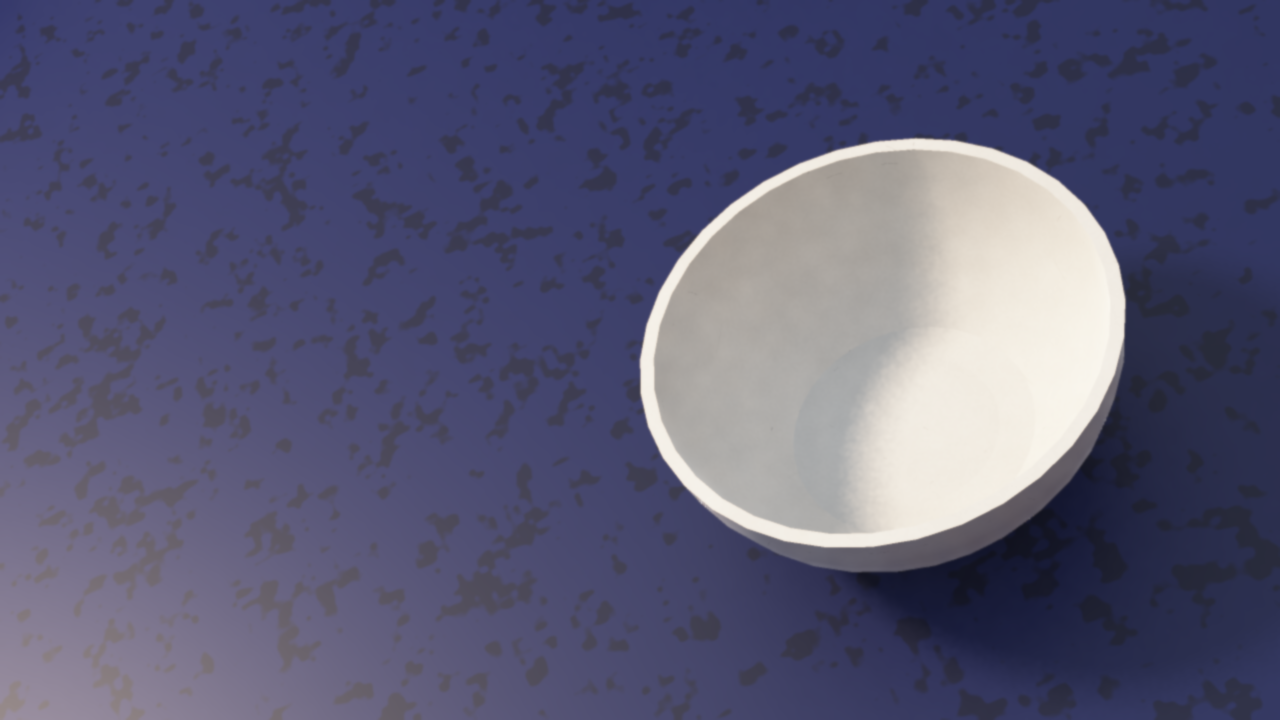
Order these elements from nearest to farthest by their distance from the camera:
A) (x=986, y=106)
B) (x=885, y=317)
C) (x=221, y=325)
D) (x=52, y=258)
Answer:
(x=885, y=317), (x=986, y=106), (x=221, y=325), (x=52, y=258)

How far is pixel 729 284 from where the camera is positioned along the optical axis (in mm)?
472

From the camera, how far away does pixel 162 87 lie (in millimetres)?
624

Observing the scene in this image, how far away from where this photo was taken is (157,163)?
0.605 m

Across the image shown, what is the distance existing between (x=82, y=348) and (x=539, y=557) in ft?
0.545

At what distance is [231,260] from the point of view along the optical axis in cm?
57.2

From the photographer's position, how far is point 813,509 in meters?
0.459

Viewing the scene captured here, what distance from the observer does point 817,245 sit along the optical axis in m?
0.478

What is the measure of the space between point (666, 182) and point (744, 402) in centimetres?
8.8

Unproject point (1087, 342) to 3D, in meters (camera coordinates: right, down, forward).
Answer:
(0.097, -0.004, 0.444)

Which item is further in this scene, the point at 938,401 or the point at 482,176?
the point at 482,176

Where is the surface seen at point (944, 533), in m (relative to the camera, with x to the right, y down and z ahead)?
(0.060, 0.034, 0.404)

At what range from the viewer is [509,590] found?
0.481 m

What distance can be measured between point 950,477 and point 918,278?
51 mm

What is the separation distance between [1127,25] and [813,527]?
0.533 feet

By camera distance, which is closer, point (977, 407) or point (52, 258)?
point (977, 407)

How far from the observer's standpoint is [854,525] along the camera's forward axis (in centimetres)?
45.6
